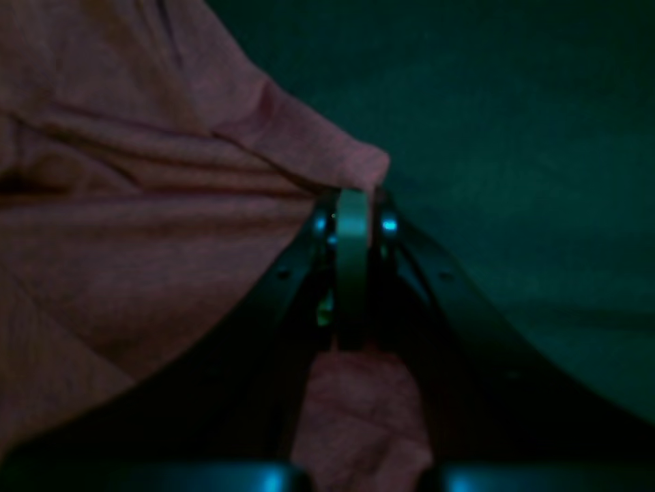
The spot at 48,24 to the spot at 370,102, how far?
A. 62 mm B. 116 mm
B
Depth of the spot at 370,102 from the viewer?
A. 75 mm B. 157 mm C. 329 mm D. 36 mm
B
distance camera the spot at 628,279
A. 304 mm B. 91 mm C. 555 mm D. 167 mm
D
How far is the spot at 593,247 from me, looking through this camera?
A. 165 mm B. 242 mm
A
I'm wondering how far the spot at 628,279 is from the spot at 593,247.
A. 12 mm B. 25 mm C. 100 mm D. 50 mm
B
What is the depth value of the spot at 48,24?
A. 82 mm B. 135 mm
B
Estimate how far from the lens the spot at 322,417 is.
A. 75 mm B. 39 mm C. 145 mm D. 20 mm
C
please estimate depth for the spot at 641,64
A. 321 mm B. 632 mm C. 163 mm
C
